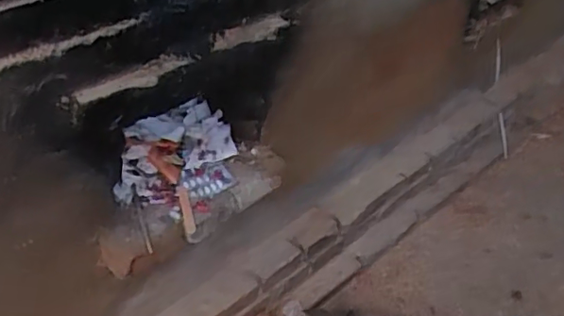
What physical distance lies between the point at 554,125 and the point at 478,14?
0.637 meters

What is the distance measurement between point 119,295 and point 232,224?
10.02 inches

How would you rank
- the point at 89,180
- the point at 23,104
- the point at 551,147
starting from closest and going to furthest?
the point at 23,104, the point at 89,180, the point at 551,147

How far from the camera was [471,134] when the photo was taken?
157.8 centimetres

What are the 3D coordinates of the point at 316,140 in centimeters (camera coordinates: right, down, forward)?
(6.9, -3.6, 115.0)

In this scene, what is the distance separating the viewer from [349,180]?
51.50 inches

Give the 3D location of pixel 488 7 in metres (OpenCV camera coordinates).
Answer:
(0.460, -0.336, 1.297)

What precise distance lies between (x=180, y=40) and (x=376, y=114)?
2.091 feet

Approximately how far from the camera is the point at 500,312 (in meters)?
1.356

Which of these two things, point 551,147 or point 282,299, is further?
point 551,147

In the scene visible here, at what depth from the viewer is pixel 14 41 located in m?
0.615

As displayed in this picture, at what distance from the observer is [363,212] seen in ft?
4.382

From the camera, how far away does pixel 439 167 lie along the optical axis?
60.76 inches

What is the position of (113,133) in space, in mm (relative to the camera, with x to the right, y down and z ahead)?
(-213, -31, 731)

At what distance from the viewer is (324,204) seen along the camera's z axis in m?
1.282

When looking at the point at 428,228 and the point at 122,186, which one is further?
the point at 428,228

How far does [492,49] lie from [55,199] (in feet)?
3.751

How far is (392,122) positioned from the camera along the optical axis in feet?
4.431

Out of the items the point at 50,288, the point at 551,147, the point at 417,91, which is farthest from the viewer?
the point at 551,147

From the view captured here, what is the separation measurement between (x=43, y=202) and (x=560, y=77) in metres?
1.609

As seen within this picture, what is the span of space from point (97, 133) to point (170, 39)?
0.499ft

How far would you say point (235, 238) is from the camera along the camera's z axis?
114.8 centimetres

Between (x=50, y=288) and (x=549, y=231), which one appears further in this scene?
(x=549, y=231)
